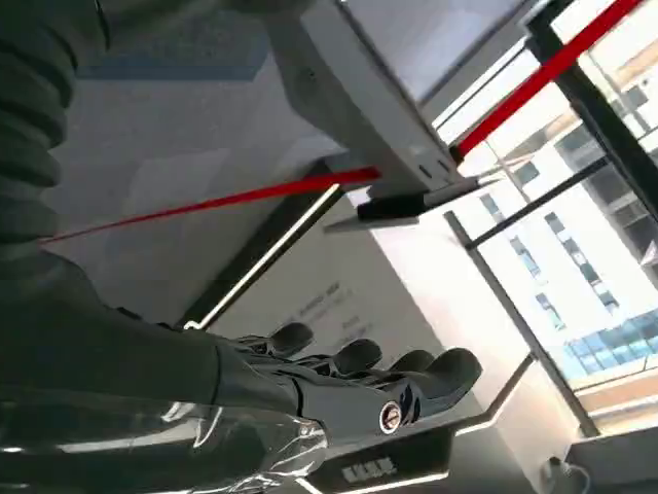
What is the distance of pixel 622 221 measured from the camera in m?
3.058

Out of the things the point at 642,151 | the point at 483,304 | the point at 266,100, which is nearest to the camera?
the point at 266,100

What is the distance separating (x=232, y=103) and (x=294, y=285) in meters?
1.773

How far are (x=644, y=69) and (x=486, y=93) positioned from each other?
1.060 meters

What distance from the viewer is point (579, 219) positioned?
322.6cm

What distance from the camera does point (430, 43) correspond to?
268.2 cm

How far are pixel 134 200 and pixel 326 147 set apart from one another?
1.338 meters

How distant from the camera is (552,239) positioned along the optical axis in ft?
11.026

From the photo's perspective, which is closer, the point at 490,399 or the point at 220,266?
the point at 490,399

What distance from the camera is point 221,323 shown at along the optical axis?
13.667ft

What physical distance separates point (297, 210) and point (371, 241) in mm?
671

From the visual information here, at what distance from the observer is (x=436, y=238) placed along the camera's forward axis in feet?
11.444

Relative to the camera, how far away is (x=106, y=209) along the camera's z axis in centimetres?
225.4

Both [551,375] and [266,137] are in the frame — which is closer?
[266,137]

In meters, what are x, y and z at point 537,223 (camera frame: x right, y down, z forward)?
(1.647, -0.184, 3.408)

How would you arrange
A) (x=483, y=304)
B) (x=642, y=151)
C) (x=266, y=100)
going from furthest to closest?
1. (x=483, y=304)
2. (x=642, y=151)
3. (x=266, y=100)

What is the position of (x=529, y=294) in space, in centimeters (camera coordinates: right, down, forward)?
(164.0, 38.9, 351.3)

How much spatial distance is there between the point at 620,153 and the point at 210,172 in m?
2.604

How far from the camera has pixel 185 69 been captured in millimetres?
1722

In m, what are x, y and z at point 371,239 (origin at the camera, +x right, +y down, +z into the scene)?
(0.299, -0.053, 3.062)

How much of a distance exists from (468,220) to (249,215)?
5.892 ft

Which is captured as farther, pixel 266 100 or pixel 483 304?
pixel 483 304

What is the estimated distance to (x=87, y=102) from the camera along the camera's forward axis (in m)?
1.606
